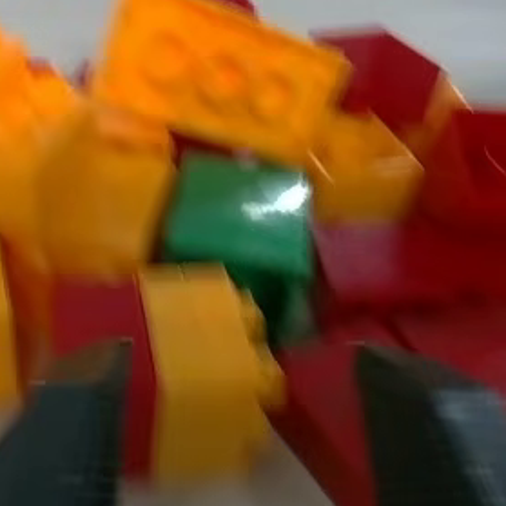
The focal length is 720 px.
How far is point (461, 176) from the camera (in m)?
0.170
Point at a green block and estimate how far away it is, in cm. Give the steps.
Location: (240, 213)
Edge pixels: (166, 224), (313, 263)
Span in the image = √((313 − 166)² + (263 − 224)²) = 152 px
Actual span ≈ 3.3 cm
Distance = focal length × actual span / span in the image = 720 × 3.3 / 152 = 15.6 cm
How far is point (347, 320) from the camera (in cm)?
16.4
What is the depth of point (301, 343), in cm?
16.1
